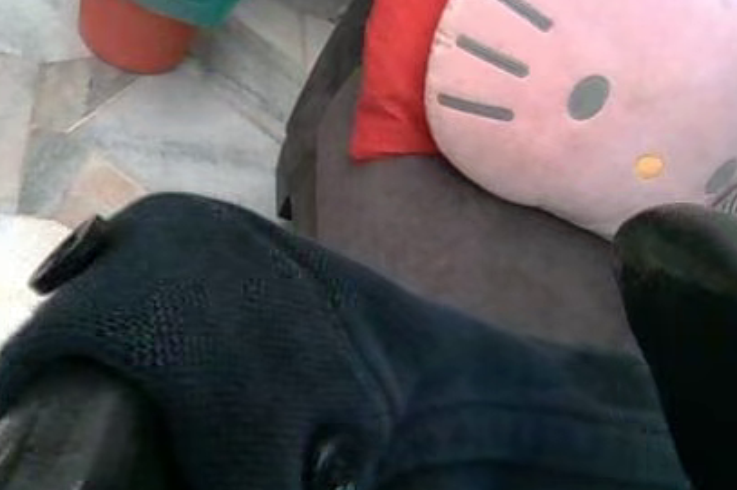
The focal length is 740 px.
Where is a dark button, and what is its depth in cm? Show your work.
Pixel: (76, 252)
Opposite edges: (37, 292), (105, 224)
Apparent span = √((105 − 37)² + (292 − 224)²) = 96 px
Real span ≈ 1.0 cm
Depth = focal length × real span ÷ apparent span = 740 × 1.0 ÷ 96 = 7.7 cm
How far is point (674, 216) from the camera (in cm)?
9.0
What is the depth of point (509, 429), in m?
0.111
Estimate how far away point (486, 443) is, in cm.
10.8
